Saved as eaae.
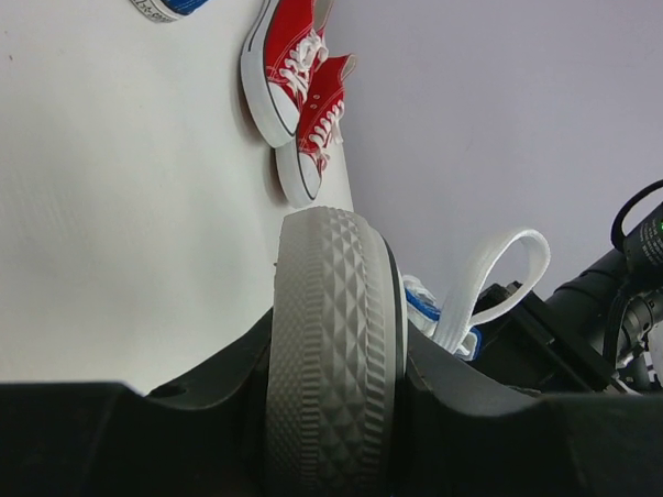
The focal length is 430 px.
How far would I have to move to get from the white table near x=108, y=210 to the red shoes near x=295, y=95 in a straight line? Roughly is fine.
~27 cm
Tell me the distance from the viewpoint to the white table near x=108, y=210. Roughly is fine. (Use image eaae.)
~30 cm
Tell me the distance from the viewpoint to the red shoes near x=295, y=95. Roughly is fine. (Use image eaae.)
~49 cm
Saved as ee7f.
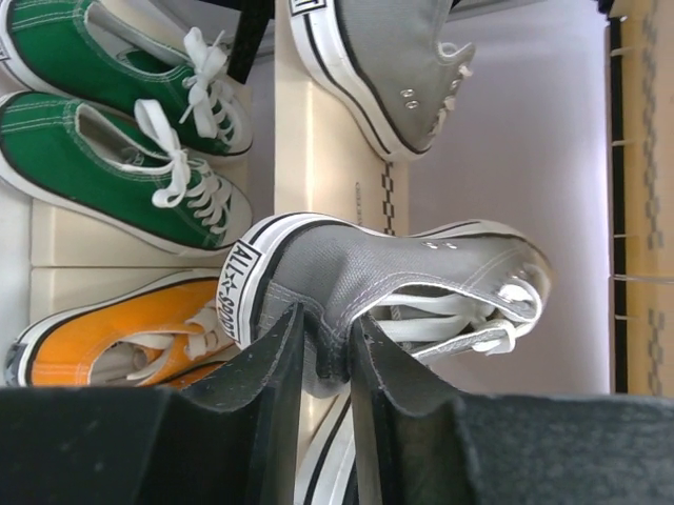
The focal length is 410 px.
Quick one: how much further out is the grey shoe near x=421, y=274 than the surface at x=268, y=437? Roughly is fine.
~8 cm
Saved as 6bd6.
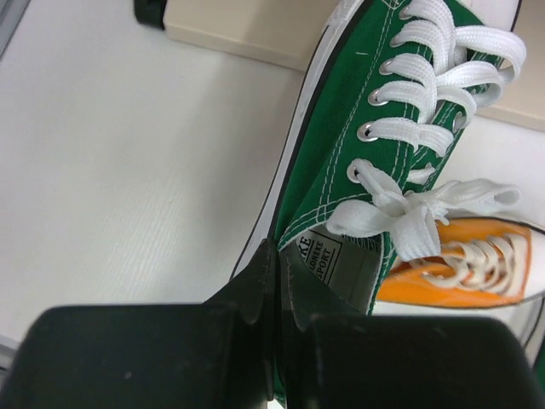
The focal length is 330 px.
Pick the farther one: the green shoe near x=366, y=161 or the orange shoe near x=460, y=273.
The orange shoe
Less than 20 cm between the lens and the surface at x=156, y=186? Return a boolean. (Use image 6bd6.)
False
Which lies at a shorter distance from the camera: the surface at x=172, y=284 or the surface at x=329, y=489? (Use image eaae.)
The surface at x=329, y=489
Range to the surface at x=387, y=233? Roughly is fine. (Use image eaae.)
~86 cm
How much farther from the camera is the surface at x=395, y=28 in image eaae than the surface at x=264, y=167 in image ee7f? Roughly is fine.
24 cm
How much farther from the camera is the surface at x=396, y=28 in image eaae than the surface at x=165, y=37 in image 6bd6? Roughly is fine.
45 cm
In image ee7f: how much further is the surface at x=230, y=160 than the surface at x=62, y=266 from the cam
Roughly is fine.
~14 cm
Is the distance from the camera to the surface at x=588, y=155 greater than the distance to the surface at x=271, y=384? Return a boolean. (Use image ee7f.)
True
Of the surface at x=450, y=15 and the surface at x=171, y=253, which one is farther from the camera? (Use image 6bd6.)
The surface at x=171, y=253
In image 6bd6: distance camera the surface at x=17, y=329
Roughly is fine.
~28 cm
